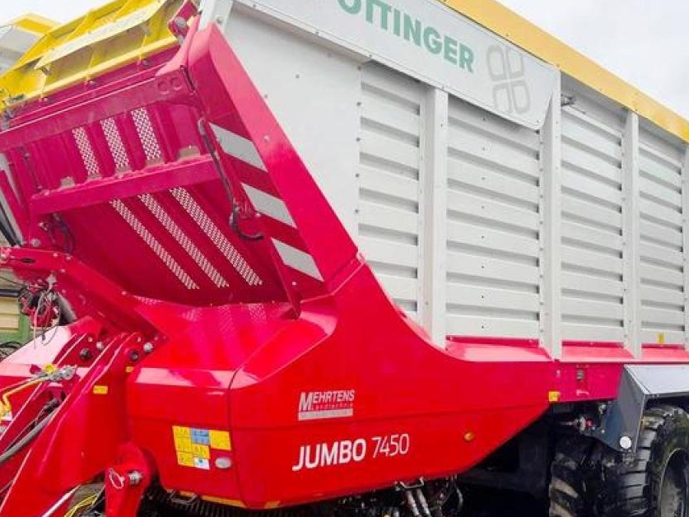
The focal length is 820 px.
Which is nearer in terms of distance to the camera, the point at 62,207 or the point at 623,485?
the point at 62,207

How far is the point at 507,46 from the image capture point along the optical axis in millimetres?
3664

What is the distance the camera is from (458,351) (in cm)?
324

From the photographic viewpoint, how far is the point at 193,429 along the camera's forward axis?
267 centimetres

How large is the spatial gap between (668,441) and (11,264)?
334 centimetres

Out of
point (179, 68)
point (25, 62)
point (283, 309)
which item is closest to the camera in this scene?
point (179, 68)

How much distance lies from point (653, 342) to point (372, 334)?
248 centimetres

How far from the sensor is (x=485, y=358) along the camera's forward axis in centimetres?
331

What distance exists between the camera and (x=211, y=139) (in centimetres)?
257

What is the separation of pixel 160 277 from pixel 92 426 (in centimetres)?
73

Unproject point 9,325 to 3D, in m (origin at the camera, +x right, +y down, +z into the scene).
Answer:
(-3.00, 0.60, 7.54)

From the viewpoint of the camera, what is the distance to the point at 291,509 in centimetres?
348

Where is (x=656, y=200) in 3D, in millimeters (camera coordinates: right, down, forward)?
(1880, -350, 4815)

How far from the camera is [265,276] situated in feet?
9.86

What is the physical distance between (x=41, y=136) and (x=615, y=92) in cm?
292

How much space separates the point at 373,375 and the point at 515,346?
101 cm

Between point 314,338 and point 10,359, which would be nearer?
point 314,338

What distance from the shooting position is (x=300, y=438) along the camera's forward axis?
2615 mm

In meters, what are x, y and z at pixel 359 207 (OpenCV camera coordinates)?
(0.05, -0.19, 2.95)

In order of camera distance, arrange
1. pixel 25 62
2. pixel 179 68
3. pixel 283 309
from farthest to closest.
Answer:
pixel 25 62 > pixel 283 309 > pixel 179 68

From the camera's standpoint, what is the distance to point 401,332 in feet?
9.67

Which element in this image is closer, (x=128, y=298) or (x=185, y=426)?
(x=185, y=426)

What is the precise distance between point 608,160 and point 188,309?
2433 mm
